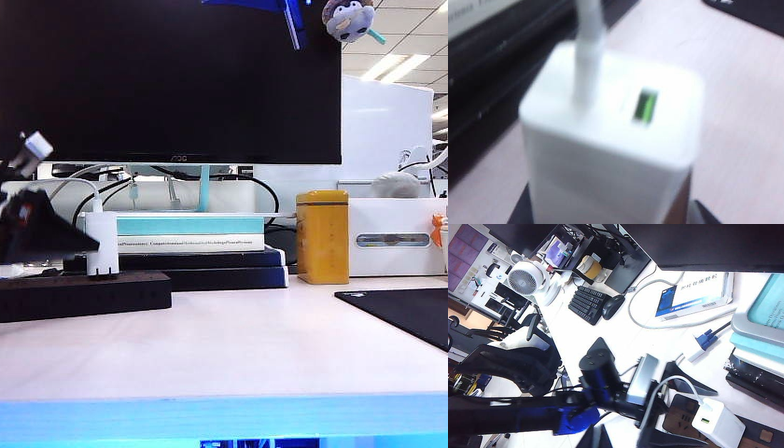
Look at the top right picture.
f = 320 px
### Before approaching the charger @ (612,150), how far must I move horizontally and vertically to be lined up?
1.3 cm right, 2.9 cm up

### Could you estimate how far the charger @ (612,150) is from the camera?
7.3 cm

